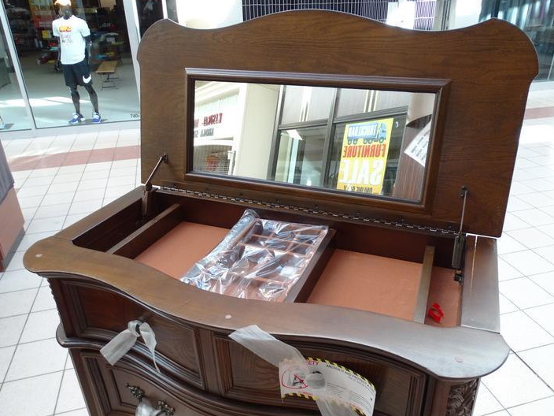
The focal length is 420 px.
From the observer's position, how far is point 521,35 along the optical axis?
34.7 inches

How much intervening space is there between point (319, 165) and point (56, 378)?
5.60ft

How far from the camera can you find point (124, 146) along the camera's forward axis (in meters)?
5.47

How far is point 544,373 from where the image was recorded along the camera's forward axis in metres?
1.91

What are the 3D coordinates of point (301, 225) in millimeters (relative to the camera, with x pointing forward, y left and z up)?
(1210, -72, -51)

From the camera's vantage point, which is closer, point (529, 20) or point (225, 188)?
point (225, 188)

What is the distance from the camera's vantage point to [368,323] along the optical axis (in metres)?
0.73

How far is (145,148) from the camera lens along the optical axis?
1342 millimetres

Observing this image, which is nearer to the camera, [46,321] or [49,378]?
[49,378]

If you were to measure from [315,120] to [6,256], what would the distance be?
273 centimetres

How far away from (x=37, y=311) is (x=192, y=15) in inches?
186

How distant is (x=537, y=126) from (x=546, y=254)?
344 cm

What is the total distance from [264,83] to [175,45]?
0.98 ft

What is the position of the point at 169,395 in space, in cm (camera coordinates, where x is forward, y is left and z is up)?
(102, 26, -45)

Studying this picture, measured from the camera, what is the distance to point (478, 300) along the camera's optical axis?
0.80m

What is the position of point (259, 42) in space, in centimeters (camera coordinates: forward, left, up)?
(113, 5, 44)

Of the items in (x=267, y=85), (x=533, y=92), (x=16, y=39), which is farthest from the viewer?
(x=533, y=92)

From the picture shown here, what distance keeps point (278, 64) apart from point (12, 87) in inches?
243

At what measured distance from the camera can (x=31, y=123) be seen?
19.4 feet

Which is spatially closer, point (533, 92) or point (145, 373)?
point (145, 373)

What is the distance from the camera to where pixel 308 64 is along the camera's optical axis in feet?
3.56

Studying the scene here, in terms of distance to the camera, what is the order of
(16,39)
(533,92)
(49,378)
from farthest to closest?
(533,92) → (16,39) → (49,378)

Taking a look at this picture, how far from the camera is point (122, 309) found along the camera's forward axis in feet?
3.15
